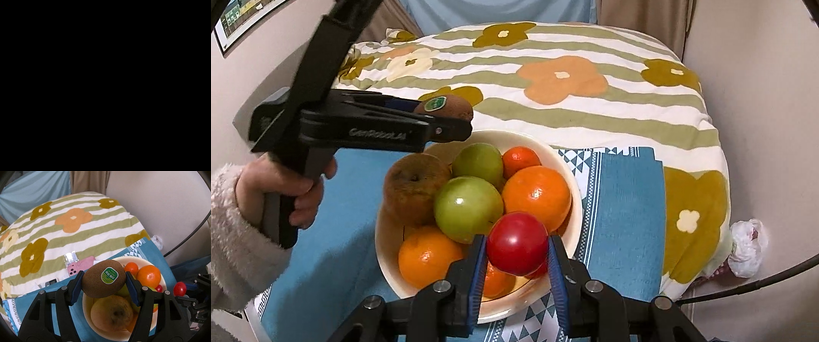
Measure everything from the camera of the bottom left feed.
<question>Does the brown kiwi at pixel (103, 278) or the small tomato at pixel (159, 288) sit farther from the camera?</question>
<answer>It would be the small tomato.</answer>
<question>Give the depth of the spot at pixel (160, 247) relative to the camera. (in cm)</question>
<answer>63cm or so.</answer>
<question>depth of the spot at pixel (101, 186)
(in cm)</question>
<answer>It's about 93cm away.</answer>
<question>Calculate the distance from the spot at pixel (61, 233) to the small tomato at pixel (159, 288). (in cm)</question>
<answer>approx 55cm</answer>
